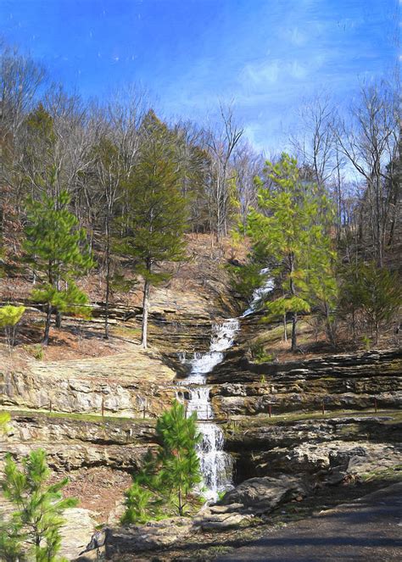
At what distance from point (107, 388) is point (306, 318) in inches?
494

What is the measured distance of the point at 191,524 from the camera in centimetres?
670

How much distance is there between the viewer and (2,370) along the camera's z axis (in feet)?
52.0

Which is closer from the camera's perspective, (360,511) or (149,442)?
(360,511)

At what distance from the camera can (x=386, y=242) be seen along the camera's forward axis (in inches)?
1455

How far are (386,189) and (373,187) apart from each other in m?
7.96

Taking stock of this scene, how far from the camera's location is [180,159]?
41.3 m

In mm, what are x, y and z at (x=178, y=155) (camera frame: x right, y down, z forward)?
(-2170, -12119, 41625)

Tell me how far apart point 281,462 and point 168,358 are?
444 inches

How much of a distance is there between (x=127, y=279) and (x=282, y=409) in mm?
18089

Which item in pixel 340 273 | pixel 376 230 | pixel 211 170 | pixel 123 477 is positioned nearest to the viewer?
pixel 123 477

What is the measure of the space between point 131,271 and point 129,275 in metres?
0.85

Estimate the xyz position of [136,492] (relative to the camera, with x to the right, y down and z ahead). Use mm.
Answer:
(-1367, 4450, 9086)

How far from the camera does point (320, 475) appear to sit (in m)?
10.9

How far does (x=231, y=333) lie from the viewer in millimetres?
28375

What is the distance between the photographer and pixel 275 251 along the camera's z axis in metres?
23.2

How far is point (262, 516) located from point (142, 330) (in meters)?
19.0

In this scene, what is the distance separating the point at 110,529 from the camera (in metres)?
6.84

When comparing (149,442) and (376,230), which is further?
(376,230)

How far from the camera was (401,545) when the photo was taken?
4898mm

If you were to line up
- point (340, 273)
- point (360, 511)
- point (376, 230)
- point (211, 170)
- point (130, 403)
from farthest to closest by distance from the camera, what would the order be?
point (211, 170) > point (376, 230) > point (340, 273) > point (130, 403) > point (360, 511)

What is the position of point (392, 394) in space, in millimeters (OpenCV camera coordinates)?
(7285, 4329, 16422)

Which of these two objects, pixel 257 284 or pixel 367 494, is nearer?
pixel 367 494
